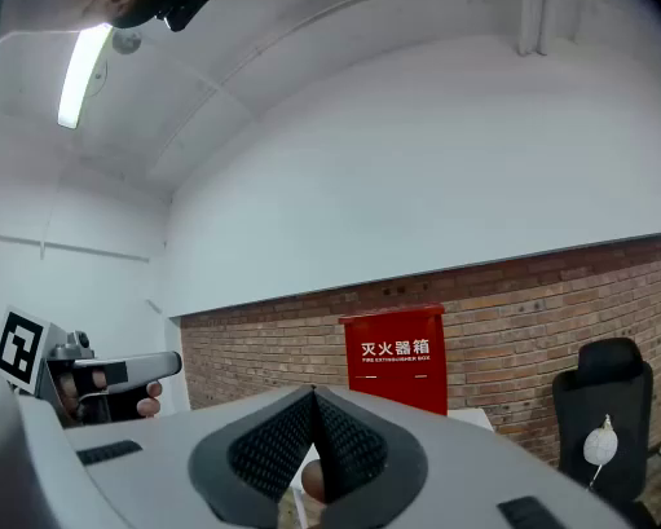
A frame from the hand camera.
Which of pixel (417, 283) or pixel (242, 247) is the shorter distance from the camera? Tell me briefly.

It's pixel (417, 283).

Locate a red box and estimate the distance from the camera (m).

(396, 355), 0.59 m

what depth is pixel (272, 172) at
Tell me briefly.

It's roughly 1.36 m from the lens.

